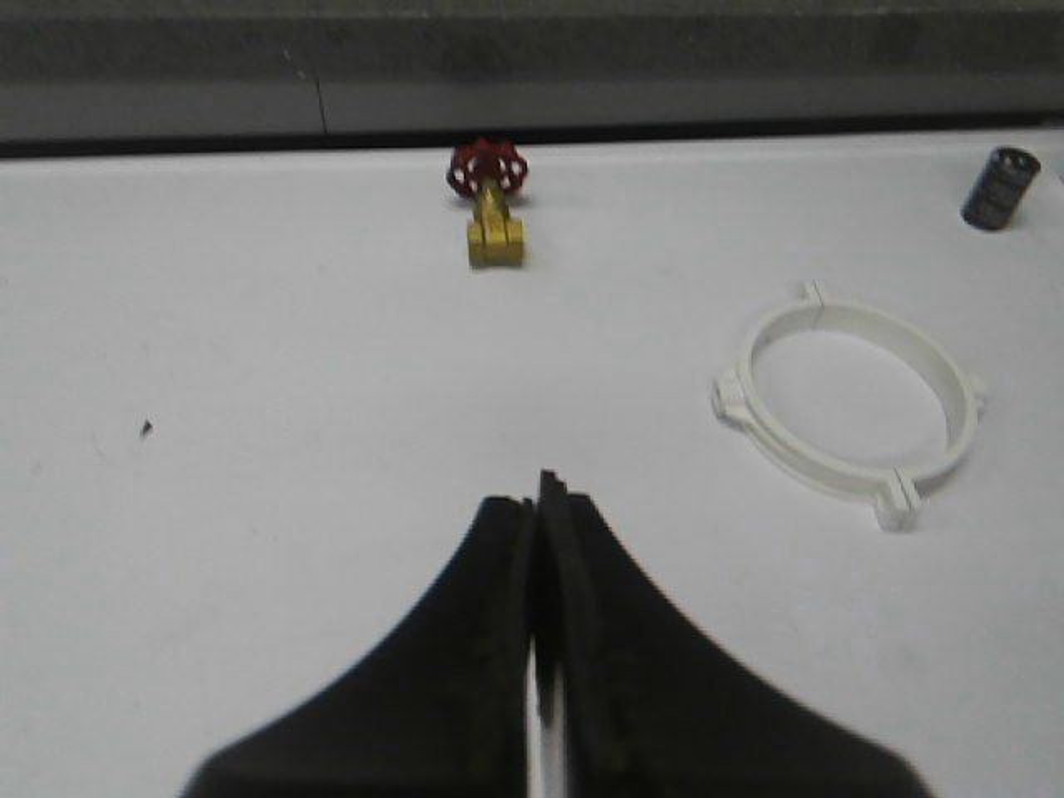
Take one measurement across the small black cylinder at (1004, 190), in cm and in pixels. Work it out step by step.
True span ≈ 2.8 cm
Opposite edges: (980, 178), (1019, 199)
Span in pixels = sqrt((1019 - 980)^2 + (199 - 178)^2) = 44 px
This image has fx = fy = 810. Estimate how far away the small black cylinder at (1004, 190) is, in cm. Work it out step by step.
Distance from the camera = focal length * true span / span in pixels = 810 * 2.8 / 44 = 51.5 cm
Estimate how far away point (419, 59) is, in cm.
52.3
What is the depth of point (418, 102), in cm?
56.0
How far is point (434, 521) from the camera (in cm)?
38.6
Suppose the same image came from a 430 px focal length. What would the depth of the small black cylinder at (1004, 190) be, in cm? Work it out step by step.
Distance from the camera = focal length * true span / span in pixels = 430 * 2.8 / 44 = 27.4 cm
